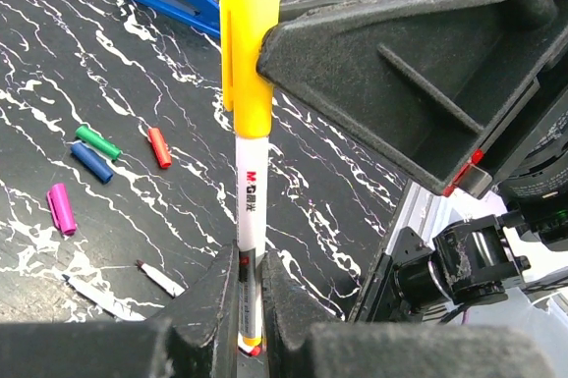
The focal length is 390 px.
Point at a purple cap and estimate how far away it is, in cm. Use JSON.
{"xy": [64, 223], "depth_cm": 30.5}
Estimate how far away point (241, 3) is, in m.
0.089
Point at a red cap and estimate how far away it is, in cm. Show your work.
Position in the image: (160, 149)
Edge pixels: (152, 127), (167, 167)
Apparent span = √((167 − 152)² + (167 − 127)²) = 43 px
Actual span ≈ 4.5 cm
Distance from the camera = focal length × actual span / apparent span = 390 × 4.5 / 43 = 40.8 cm
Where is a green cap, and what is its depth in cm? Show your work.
Position in the image: (84, 133)
Edge pixels: (77, 128), (118, 155)
Apparent span = √((118 − 77)² + (155 − 128)²) = 49 px
Actual span ≈ 4.3 cm
Distance from the camera = focal length × actual span / apparent span = 390 × 4.3 / 49 = 34.2 cm
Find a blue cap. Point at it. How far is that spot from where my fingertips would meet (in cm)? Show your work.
Where the fingertips would meet: at (250, 257), depth ≈ 14.9 cm
Blue cap: at (88, 157), depth ≈ 34.2 cm
Forward = object depth − fingertip depth = 34.2 − 14.9 = 19.3 cm
Right of the fingertips ≈ -14.7 cm
Down from the fingertips ≈ -6.4 cm
Distance = √(forward² + right² + down²) = √(19.3² + (-14.7)² + (-6.4)²) = 25.1 cm
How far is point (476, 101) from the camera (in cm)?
12.7
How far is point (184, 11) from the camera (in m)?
0.506
